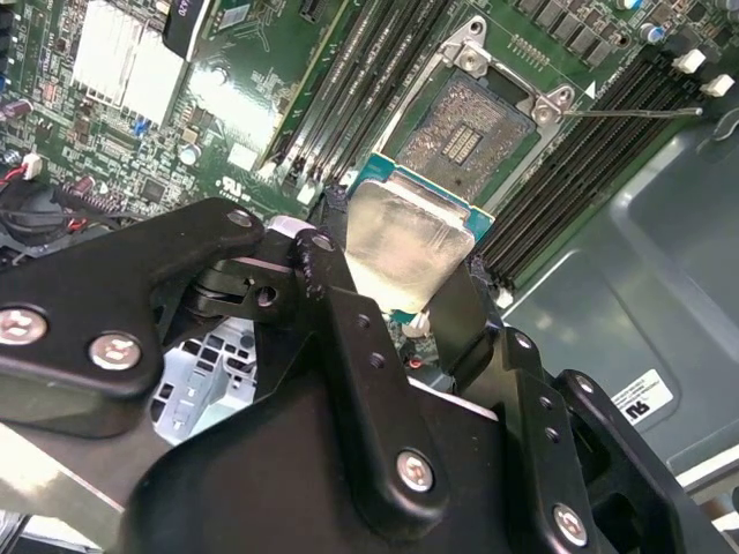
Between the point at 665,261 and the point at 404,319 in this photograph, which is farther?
the point at 665,261

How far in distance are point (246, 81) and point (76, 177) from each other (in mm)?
115

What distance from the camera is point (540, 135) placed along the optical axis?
0.23m

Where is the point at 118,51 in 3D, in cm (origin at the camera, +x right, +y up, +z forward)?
(-11.5, 10.3, 20.9)

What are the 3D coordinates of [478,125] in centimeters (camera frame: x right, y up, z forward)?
(5.6, 7.6, 23.1)

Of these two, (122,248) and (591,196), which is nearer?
(122,248)

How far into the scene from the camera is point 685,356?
18.1 cm

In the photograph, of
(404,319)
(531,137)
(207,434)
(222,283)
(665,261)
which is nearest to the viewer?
(207,434)

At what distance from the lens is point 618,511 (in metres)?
0.09

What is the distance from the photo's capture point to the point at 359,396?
69mm

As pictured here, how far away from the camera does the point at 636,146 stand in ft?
0.78

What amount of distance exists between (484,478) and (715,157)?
22.0cm

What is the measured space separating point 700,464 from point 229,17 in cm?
22.4

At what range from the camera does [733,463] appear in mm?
147

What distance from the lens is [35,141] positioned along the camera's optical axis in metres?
0.24

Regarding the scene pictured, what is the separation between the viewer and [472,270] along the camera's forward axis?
0.15m

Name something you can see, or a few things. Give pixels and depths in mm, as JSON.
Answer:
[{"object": "cpu", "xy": [409, 232], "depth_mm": 144}]

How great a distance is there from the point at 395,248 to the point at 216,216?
6.4 cm
